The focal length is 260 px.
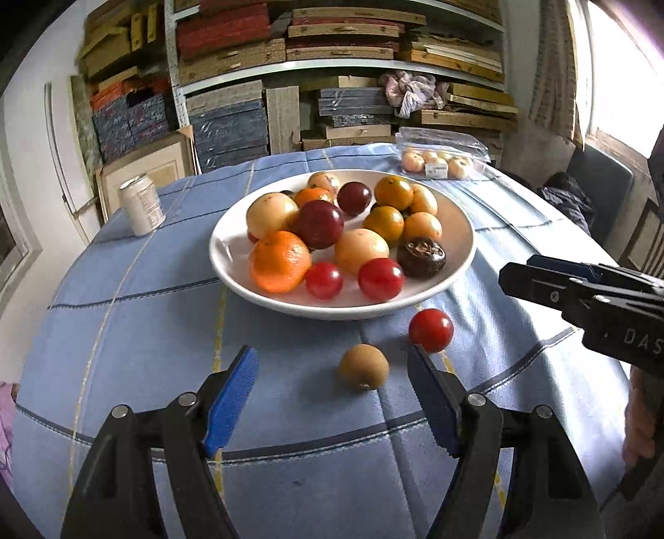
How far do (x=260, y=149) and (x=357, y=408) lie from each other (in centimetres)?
132.4

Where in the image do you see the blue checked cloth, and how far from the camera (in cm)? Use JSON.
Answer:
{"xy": [137, 332], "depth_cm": 18.3}

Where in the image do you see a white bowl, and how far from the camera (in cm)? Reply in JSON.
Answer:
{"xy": [233, 245], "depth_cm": 23.6}

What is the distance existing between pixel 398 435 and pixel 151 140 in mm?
1560

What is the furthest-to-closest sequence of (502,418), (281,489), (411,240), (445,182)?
(445,182) → (411,240) → (281,489) → (502,418)

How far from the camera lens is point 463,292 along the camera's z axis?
0.657ft

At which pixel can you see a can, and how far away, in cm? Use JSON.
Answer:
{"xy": [141, 204], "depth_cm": 28.8}

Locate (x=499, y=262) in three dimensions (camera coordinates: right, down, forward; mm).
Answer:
(172, -20, 225)

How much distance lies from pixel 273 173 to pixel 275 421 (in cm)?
42.7

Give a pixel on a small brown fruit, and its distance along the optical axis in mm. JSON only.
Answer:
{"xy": [364, 367], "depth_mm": 135}

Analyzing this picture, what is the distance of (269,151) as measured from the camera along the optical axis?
3.867 feet

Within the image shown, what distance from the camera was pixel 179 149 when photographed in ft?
3.086

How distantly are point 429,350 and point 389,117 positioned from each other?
4.423 ft

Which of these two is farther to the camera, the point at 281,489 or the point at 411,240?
the point at 411,240

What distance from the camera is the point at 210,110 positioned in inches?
37.12

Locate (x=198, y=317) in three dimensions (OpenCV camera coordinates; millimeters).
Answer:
(-115, 31, 196)

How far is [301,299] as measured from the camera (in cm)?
18.5

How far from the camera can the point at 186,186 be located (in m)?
0.454

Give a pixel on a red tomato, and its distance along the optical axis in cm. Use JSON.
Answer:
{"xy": [430, 331], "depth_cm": 14.8}

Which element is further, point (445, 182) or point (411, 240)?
point (445, 182)

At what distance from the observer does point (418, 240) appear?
0.204 m

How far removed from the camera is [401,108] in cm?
99.9
